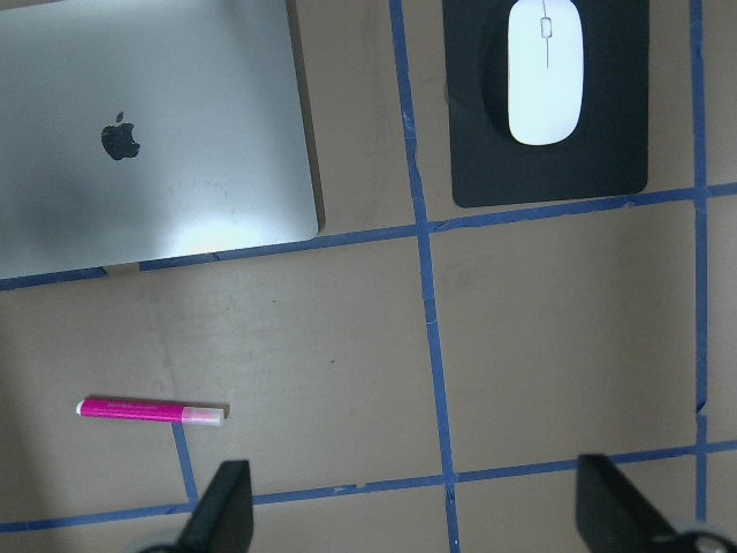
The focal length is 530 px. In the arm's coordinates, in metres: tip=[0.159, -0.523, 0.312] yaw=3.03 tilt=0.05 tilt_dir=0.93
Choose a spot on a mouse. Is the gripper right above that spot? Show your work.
Mouse: pixel (544, 69)
Going straight down, the gripper lands at: (394, 293)
Gap right in the picture ≈ 0.119 m
Gap up in the picture ≈ 0.182 m
Picture right, in the arm's axes = (cos(yaw), sin(yaw)) = (cos(3.03), sin(3.03)) = (-0.994, 0.111)
Picture up, in the arm's axes = (-sin(yaw), cos(yaw)) = (-0.111, -0.994)
Move = gap right × picture right + gap up × picture up = 0.119 × (-0.994, 0.111) + 0.182 × (-0.111, -0.994) = (-0.138, -0.168) m
Goal = tip + move = (0.159, -0.523) + (-0.138, -0.168) = (0.021, -0.691) m
Length of the move = √((-0.138)² + (-0.168)²) = 0.217 m
Lined up (within 0.02 m)? 0.217 ≥ 0.02, so no
